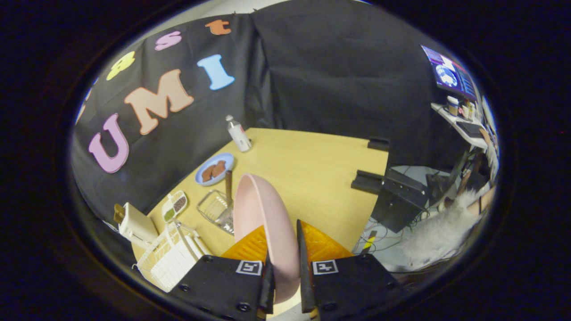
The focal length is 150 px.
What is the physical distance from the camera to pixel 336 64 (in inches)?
25.68

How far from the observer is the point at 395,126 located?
0.721m

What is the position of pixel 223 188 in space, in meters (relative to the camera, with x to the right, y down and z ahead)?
(-0.236, 0.091, 0.490)

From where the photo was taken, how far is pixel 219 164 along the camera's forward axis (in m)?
0.612

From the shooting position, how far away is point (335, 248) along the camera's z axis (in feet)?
0.279

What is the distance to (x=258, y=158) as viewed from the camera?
0.580 meters

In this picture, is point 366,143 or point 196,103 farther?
point 196,103

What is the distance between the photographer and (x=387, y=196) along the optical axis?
56.7cm

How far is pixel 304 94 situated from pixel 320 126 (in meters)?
0.315

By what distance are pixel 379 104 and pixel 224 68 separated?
3.489ft

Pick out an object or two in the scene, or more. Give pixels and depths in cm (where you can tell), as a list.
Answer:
- spoon (229, 196): 26.6 cm
- white dish rack (167, 256)
- blue plate (215, 169): 58.4 cm
- white toaster-like box (136, 225)
- pink plate (263, 218)
- yellow table (321, 174): 41.7 cm

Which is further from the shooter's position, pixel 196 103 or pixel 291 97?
pixel 291 97

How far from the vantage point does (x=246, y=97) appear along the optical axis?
0.929m

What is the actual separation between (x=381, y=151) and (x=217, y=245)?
0.590 m

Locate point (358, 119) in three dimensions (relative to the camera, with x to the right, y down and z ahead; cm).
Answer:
(46.9, -36.5, 85.8)

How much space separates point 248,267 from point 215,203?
14.30 inches

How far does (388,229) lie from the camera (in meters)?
0.657

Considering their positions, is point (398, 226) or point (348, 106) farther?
point (348, 106)
